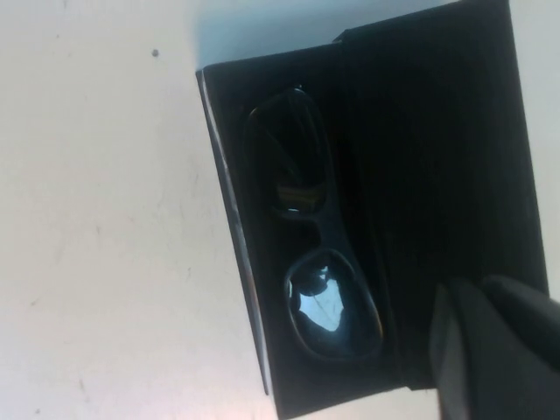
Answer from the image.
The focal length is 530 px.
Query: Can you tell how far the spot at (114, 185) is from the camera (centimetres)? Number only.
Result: 26.2
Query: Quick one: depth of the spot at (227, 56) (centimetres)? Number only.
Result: 26.6
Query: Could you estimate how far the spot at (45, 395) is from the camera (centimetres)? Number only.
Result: 26.2
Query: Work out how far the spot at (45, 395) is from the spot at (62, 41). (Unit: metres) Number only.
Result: 0.171
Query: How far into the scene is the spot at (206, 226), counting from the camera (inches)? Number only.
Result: 10.6
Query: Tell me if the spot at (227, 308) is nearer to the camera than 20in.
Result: Yes
